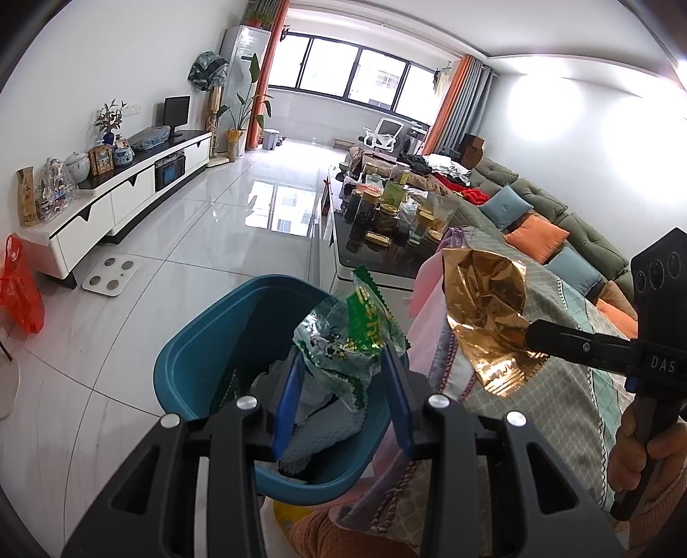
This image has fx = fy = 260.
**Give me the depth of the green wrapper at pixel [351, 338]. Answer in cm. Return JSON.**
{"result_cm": 12.1}

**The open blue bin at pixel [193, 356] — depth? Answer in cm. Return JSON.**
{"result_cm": 20.5}

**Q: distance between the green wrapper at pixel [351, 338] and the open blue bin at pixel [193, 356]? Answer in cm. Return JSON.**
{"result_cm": 16.8}

